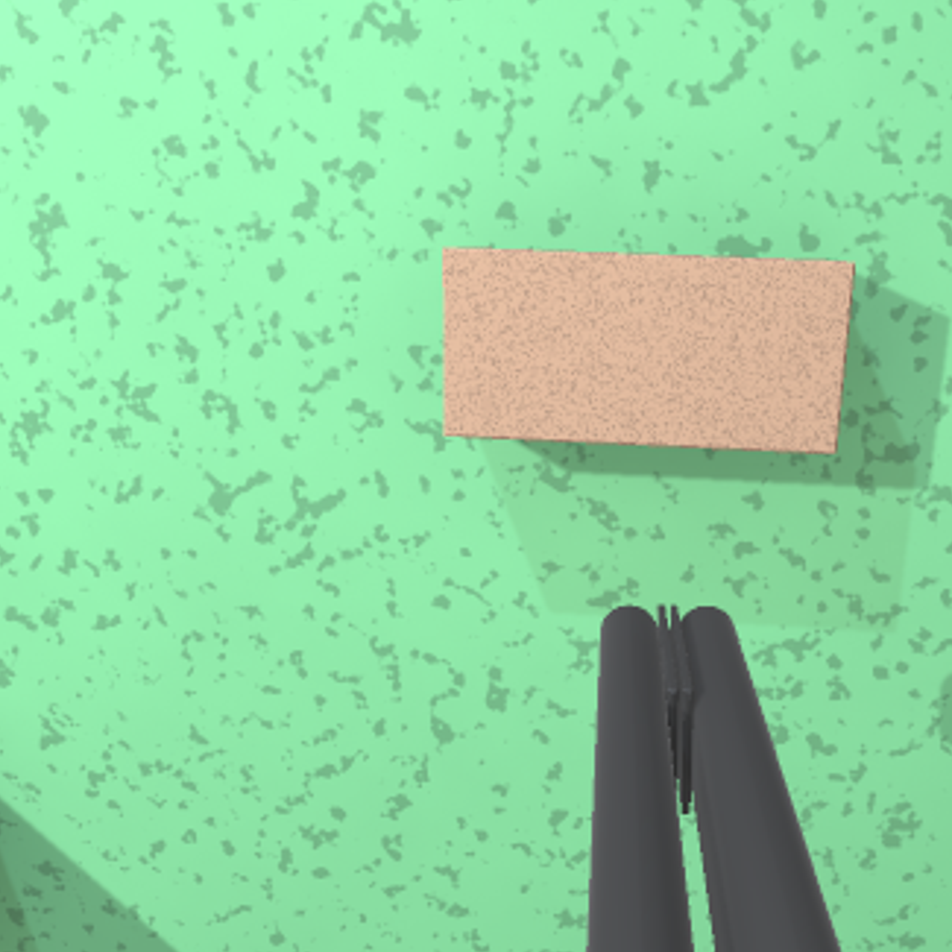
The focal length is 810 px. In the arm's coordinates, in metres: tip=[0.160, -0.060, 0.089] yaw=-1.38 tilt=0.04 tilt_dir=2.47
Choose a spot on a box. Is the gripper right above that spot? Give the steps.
Box: at (645, 350)
Going straight down, the gripper lands at: (657, 516)
Offset right in the picture: about -0.004 m
Offset up in the picture: about 0.054 m
Picture right, in the arm's axes = (cos(yaw), sin(yaw)) = (cos(-1.38), sin(-1.38)) = (0.190, -0.982)
Picture up, in the arm's axes = (-sin(yaw), cos(yaw)) = (0.982, 0.190)
Move = offset right * picture right + offset up * picture up = -0.004 * (0.190, -0.982) + 0.054 * (0.982, 0.190) = (0.052, 0.014) m
New position = tip + move = (0.160, -0.060) + (0.052, 0.014) = (0.212, -0.046) m
Distance to move = sqrt(0.052^2 + 0.014^2) = 0.054 m
Lined up (within 0.02 m)? 0.054 >= 0.02, so no
